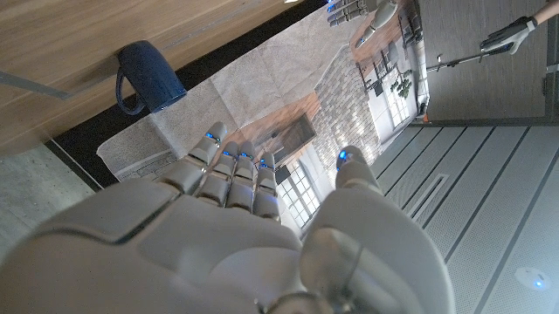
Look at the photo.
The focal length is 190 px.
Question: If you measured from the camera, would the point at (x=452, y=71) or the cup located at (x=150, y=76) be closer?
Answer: The cup located at (x=150, y=76) is closer to the camera.

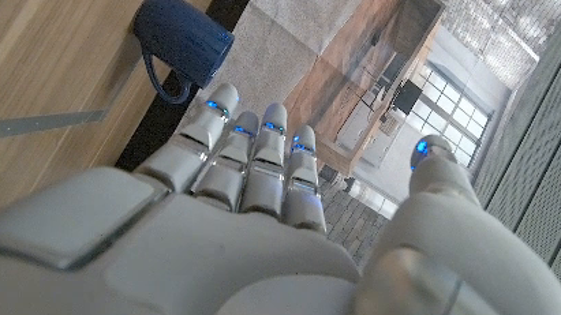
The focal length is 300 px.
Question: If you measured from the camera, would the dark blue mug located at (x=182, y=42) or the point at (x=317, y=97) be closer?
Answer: The dark blue mug located at (x=182, y=42) is closer to the camera.

